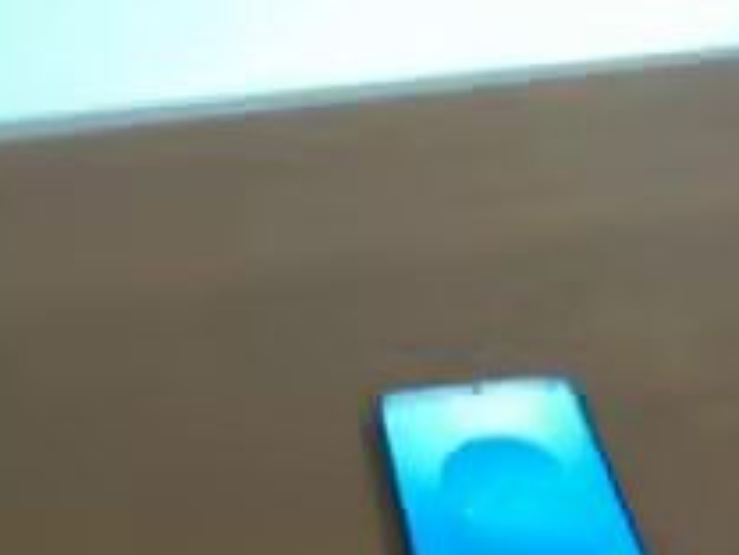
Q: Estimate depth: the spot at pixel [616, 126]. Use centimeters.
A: 60.5 cm
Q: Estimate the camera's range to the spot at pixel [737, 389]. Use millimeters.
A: 449 mm
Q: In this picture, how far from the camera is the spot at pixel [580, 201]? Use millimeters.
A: 551 mm
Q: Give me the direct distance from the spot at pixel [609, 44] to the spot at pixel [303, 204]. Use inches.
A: 8.6 in
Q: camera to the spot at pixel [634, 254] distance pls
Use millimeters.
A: 518 mm
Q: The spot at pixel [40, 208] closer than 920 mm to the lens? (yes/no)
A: Yes
